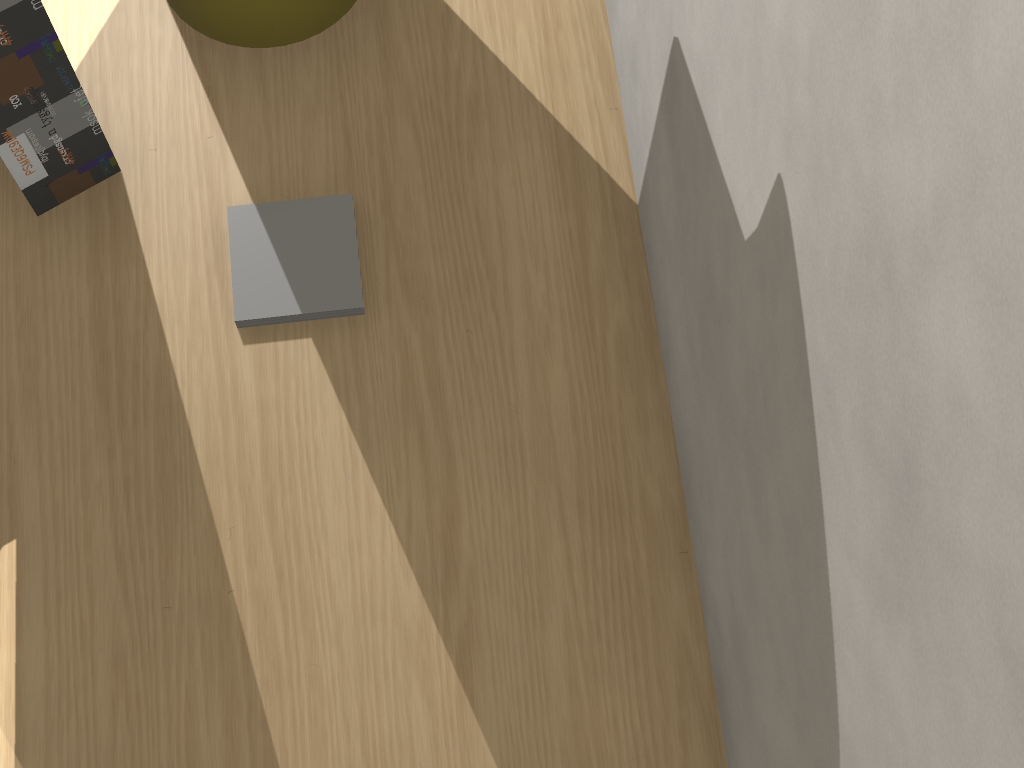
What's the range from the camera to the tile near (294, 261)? 545 mm
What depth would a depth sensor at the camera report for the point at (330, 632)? 503 mm
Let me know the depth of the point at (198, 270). 550 mm
